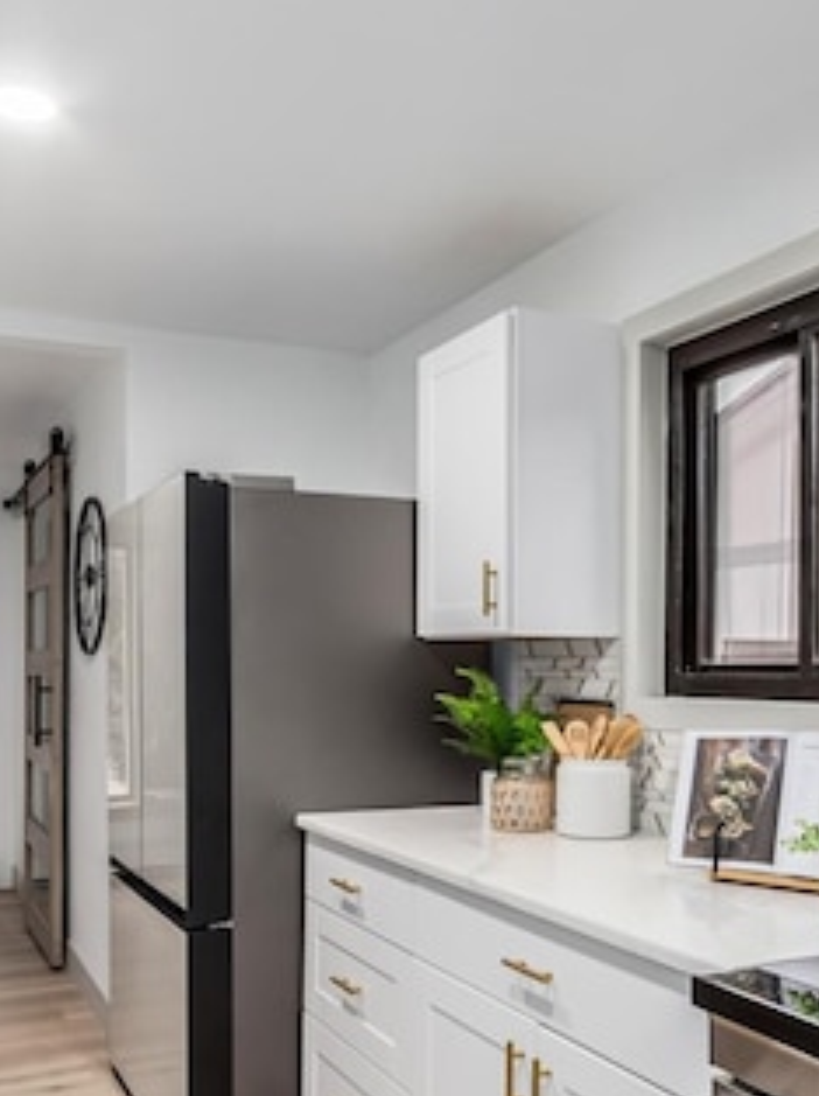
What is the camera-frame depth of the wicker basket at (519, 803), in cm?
268.0
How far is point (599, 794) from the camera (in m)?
2.572
